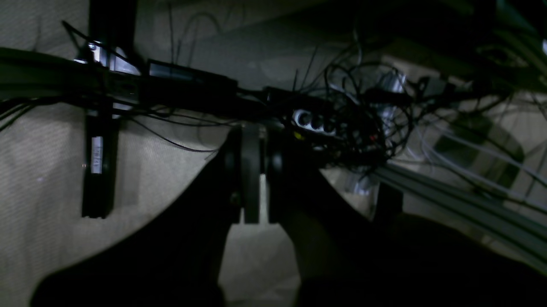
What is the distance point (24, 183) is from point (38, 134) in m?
0.051

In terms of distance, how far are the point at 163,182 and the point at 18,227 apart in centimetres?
14.0

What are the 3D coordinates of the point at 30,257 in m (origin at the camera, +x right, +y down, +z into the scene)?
(-0.245, 0.105, 0.232)

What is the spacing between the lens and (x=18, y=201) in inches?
8.59

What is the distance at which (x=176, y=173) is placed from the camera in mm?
250

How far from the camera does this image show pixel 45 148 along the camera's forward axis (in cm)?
21.3

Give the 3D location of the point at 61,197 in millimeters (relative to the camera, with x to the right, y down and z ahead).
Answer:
(-206, 43, 227)

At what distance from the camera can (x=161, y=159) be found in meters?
0.242

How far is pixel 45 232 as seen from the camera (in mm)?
231

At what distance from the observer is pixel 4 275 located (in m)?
0.229

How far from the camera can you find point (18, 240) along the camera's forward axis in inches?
8.88

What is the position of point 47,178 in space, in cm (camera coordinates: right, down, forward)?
(-21.3, 2.3, 22.0)

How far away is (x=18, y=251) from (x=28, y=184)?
7.3cm

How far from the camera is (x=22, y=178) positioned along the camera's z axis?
0.704 ft

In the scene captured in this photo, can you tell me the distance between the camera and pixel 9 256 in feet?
0.742
